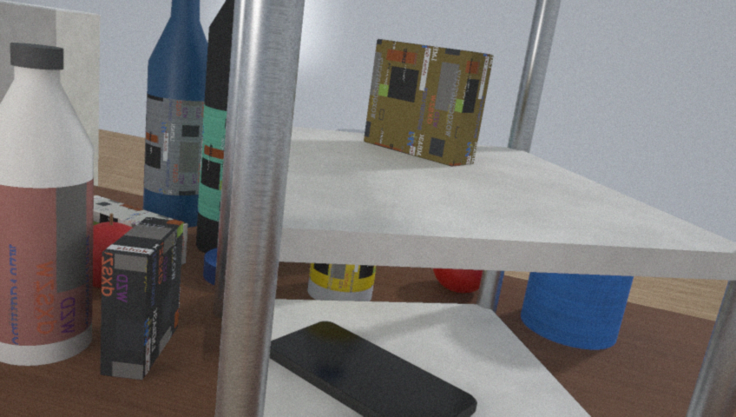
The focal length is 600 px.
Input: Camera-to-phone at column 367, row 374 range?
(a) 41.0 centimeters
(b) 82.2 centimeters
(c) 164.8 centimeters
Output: (a)
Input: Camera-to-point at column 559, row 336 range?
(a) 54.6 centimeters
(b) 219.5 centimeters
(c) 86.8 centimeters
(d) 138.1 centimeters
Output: (a)
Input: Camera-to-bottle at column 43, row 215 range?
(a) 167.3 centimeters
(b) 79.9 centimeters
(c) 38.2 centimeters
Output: (c)
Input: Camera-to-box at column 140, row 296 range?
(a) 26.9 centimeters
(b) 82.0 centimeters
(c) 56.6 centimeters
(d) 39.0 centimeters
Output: (d)
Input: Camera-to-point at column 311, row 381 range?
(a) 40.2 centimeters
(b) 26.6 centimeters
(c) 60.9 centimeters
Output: (a)
